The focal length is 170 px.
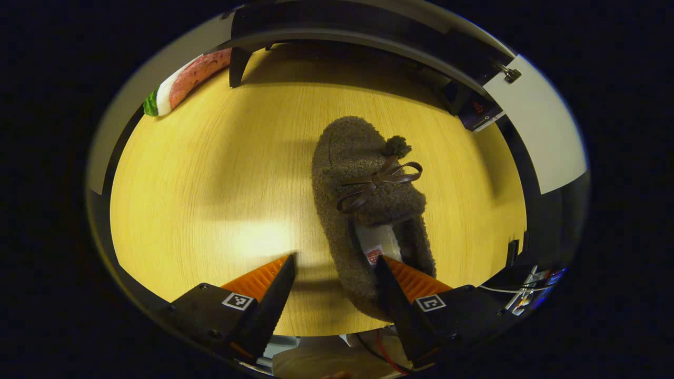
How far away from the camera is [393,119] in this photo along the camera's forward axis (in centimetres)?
23.7

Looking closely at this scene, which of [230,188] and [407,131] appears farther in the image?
[407,131]

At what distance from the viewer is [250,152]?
0.176 metres

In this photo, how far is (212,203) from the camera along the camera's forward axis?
150mm

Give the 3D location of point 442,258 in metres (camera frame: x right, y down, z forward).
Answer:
(0.146, 0.105, 0.182)

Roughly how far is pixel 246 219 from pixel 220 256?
0.057 meters

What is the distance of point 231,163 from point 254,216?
0.077 metres

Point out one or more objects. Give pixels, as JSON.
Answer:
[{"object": "dark cabinet leg", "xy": [237, 66]}]

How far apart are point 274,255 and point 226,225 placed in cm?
6.2

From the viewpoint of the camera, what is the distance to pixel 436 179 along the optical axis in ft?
0.722

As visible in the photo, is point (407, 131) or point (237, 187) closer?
point (237, 187)

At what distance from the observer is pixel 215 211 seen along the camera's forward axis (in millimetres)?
148

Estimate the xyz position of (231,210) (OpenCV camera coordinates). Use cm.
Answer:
(-11.0, 2.2, 15.2)

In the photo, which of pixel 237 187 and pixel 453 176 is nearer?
pixel 237 187

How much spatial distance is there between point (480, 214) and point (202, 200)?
0.426 meters

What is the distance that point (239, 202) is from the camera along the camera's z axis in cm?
15.6

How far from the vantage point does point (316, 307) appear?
139 mm

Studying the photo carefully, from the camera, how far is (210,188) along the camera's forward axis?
154 mm
